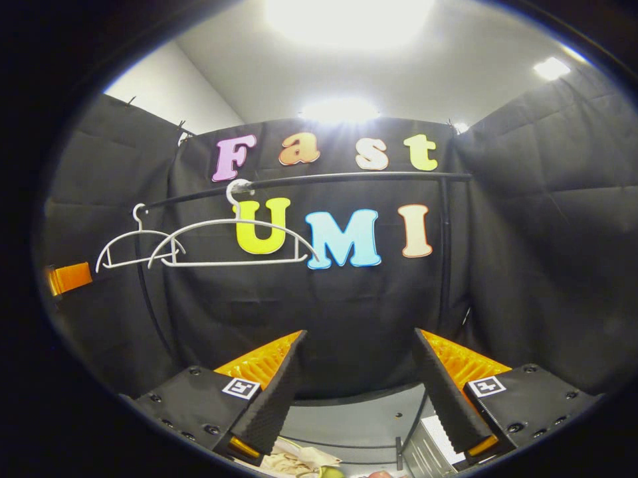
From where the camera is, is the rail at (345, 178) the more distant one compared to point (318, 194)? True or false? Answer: false
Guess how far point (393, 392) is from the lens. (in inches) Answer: 36.5
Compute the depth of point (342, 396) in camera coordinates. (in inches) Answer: 36.8
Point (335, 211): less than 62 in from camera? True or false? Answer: true
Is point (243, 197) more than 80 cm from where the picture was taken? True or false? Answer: true
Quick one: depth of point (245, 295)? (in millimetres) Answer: 1009
